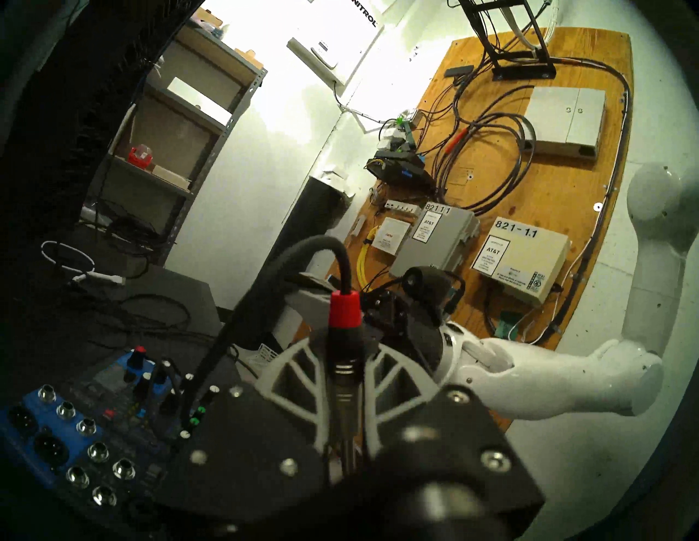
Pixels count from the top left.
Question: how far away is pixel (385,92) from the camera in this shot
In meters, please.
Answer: The depth is 1.981 meters.

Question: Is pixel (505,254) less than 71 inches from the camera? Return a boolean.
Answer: true

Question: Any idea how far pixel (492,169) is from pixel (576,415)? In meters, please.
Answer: Around 1.014 meters, point to point.

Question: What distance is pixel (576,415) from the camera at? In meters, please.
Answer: The depth is 0.667 meters.

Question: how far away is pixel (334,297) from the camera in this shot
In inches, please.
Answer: Looks like 4.5 inches.

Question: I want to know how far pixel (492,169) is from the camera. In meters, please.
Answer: Maybe 1.132 meters.

